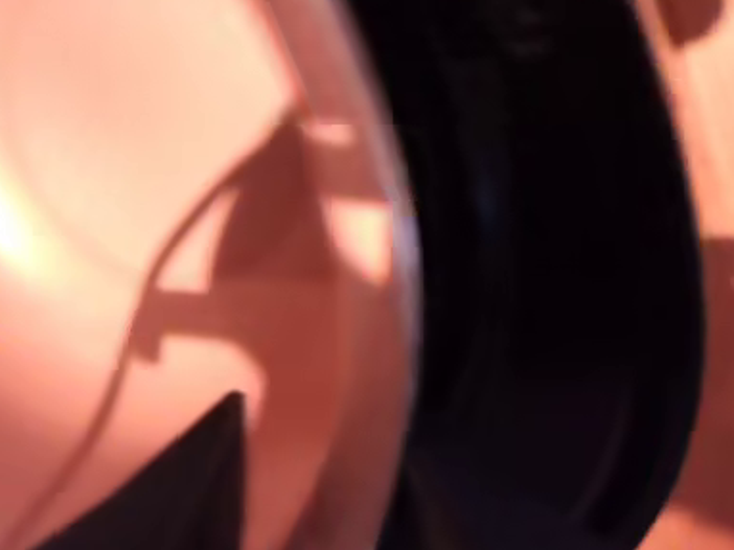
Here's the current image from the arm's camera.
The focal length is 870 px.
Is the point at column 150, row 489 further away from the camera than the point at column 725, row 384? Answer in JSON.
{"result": false}

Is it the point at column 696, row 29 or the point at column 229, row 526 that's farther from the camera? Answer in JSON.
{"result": "point at column 696, row 29"}

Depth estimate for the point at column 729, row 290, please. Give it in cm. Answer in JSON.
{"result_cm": 30.2}

